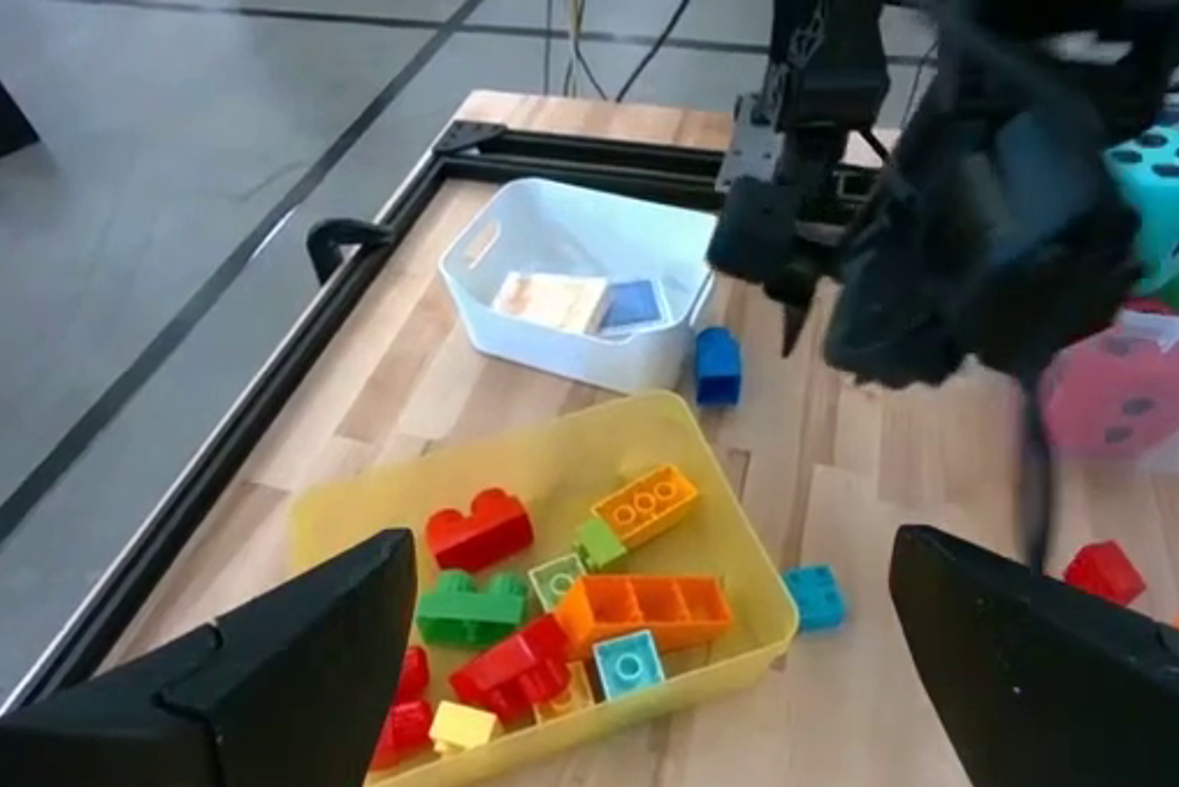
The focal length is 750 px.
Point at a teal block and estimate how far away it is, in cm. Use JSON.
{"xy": [627, 662], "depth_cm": 40.1}
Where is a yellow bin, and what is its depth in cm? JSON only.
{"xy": [562, 463], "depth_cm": 51.4}
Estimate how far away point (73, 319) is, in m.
2.09
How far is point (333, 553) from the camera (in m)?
0.49
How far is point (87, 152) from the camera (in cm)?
266.7
